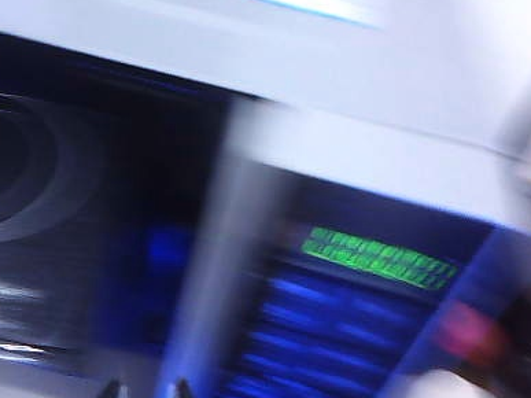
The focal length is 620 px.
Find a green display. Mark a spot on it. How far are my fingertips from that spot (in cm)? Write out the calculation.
Where the fingertips would meet: at (147, 386), depth ≈ 9.6 cm
Green display: at (360, 254), depth ≈ 19.4 cm
Ahead = object depth - fingertip depth = 19.4 - 9.6 = 9.8 cm
Right of the fingertips ≈ 5.7 cm
Down from the fingertips ≈ -0.3 cm
Distance = sqrt(ahead^2 + right^2 + down^2) = sqrt(9.8^2 + 5.7^2 + (-0.3)^2) = 11.3 cm
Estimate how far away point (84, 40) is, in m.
0.207
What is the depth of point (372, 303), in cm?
20.7
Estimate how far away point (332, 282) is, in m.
0.205
